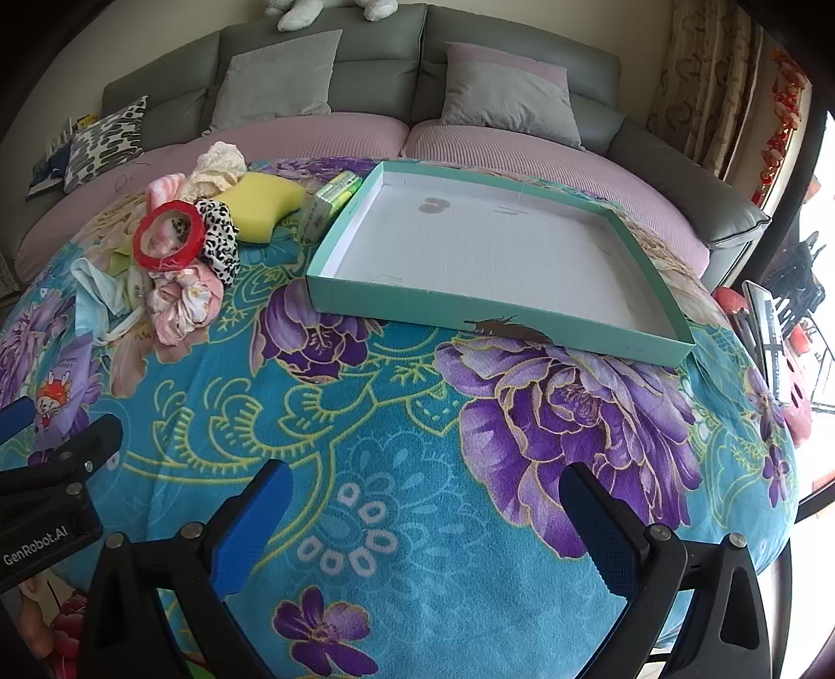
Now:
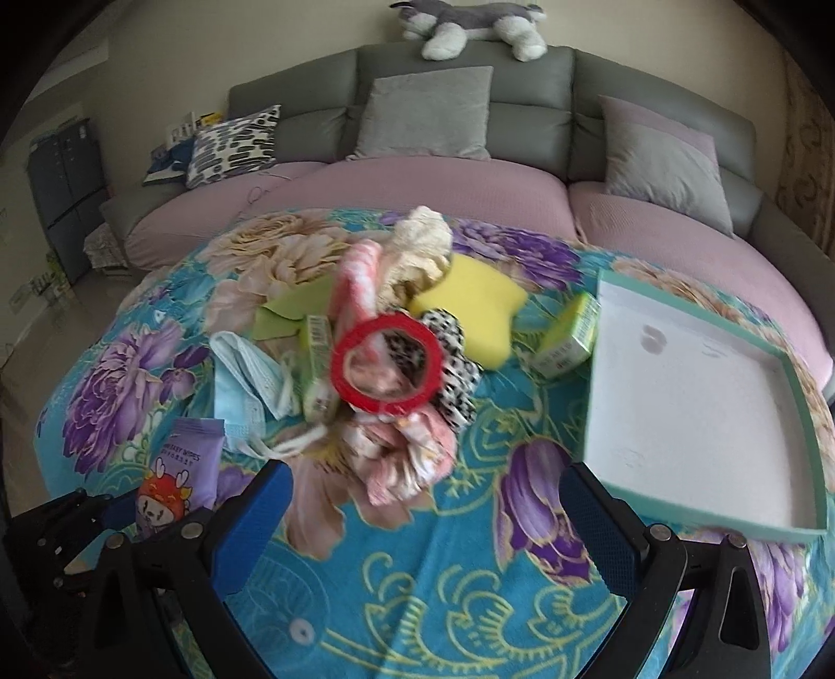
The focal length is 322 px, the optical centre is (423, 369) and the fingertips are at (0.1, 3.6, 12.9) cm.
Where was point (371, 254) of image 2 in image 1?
[172, 178]
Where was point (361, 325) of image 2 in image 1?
[151, 213]
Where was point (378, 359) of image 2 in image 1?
[165, 237]
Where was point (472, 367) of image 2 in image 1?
[228, 228]
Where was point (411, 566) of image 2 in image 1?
[185, 385]
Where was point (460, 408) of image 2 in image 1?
[219, 257]
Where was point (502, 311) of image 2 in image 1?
[273, 199]
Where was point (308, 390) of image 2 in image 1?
[129, 282]
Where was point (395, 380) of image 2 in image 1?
[173, 246]
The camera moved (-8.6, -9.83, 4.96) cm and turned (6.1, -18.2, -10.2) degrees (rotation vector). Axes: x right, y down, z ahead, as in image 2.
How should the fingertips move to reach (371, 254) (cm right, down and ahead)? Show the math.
In image 1: (172, 178)
Lens distortion: too large to triangulate
Depth: about 20.3 cm
Right of the camera: about -3.5 cm
Down from the camera: about -7.6 cm
From the fingertips = (right, down, depth) - fingertips = (-3.5, -7.6, 20.3) - (0.1, 3.6, 12.9) = (-3.6, -11.2, 7.4) cm
If I closed now, would that point be between the fingertips? no
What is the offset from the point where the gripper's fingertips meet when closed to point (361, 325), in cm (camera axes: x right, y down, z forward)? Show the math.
In image 1: (151, 213)
Lens distortion: too large to triangulate
Depth: about 16.1 cm
Right of the camera = (x - centre x) * depth / focal length = (361 - 423) * 16.1 / 322 = -3.1 cm
Down from the camera = (y - centre y) * depth / focal length = (325 - 369) * 16.1 / 322 = -2.2 cm
From the fingertips = (right, down, depth) - fingertips = (-3.1, -2.2, 16.1) - (0.1, 3.6, 12.9) = (-3.2, -5.8, 3.2) cm
If I closed now, would that point be between the fingertips? no
